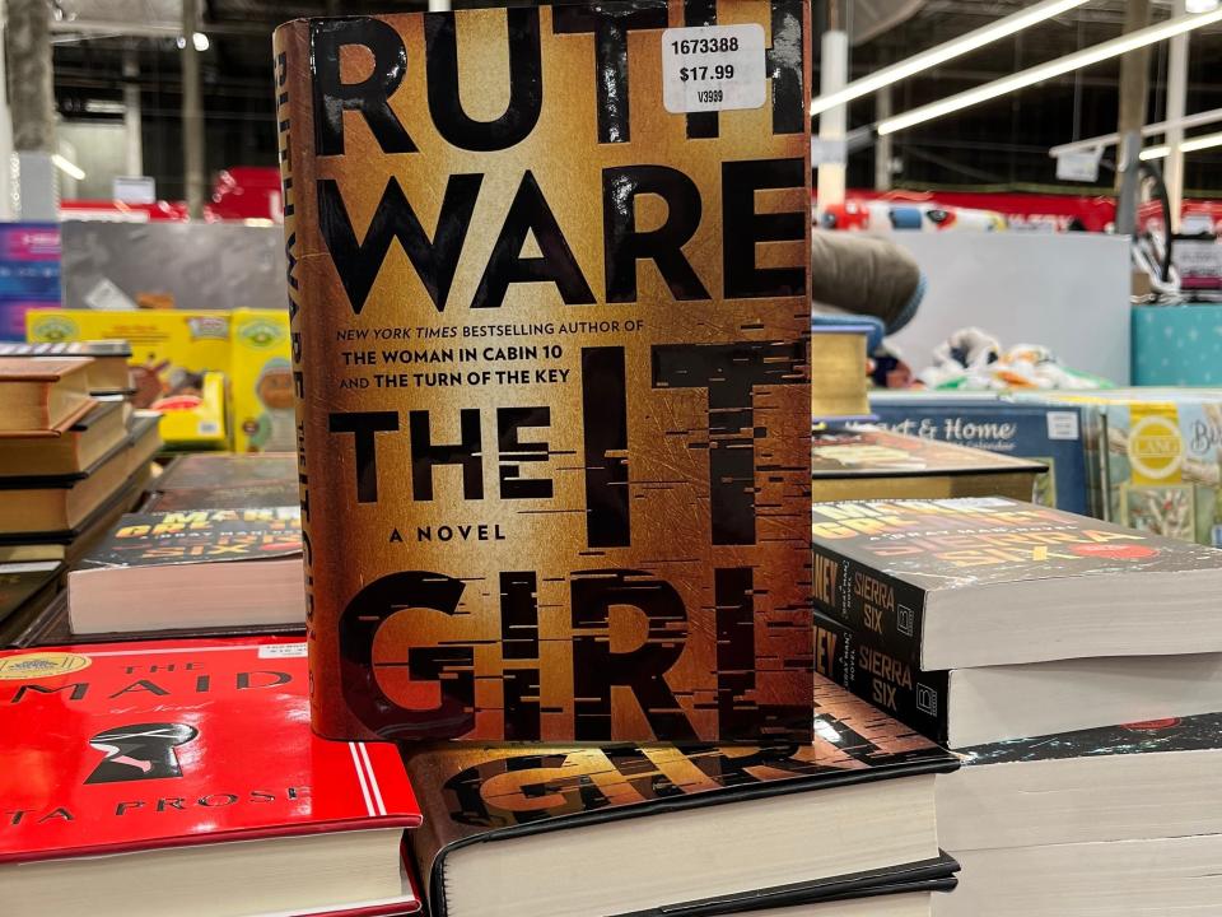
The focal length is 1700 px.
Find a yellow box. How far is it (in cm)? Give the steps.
Position in the image: (161, 362)
Opposite edges: (28, 311), (224, 403)
Apparent span = √((224 - 28)² + (403 - 311)²) = 217 px
True span ≈ 23.3 cm
Depth = focal length · true span / apparent span = 1700 · 23.3 / 217 = 182.5 cm
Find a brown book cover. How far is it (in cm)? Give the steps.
Position in the image: (910, 468)
Opposite edges: (811, 460), (1043, 470)
Apparent span = √((1043 - 811)² + (470 - 460)²) = 232 px
True span ≈ 14.3 cm
Depth = focal length · true span / apparent span = 1700 · 14.3 / 232 = 104.8 cm
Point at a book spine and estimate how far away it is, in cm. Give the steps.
Position in the image: (293, 200)
Opposite edges: (288, 27), (313, 704)
Apparent span = √((313 - 288)² + (704 - 27)²) = 677 px
True span ≈ 26.3 cm
Depth = focal length · true span / apparent span = 1700 · 26.3 / 677 = 66.0 cm
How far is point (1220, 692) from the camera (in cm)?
75.5
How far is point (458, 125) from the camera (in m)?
0.654
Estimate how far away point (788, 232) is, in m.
0.651
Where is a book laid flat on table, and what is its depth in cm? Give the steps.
Position in the image: (192, 572)
Opposite edges: (68, 590), (299, 557)
Apparent span = √((299 - 68)² + (590 - 557)²) = 233 px
True span ≈ 11.5 cm
Depth = focal length · true span / apparent span = 1700 · 11.5 / 233 = 83.9 cm
